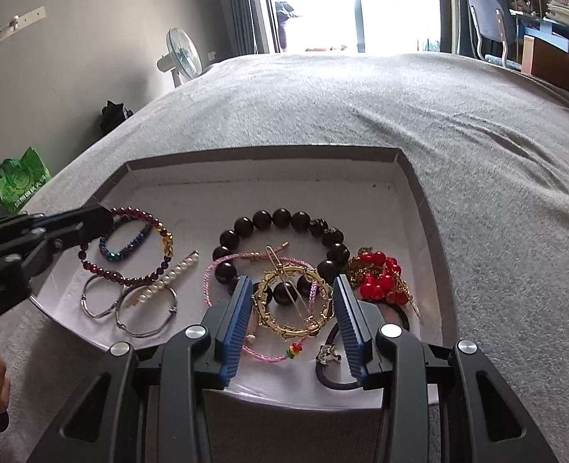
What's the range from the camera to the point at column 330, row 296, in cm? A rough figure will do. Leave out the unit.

13

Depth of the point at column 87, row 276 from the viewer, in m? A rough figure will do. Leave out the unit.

0.18

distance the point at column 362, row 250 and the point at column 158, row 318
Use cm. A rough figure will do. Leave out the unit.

15

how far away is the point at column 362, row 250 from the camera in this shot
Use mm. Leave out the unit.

169

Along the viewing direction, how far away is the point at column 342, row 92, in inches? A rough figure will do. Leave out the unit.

16

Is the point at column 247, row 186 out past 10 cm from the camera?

yes

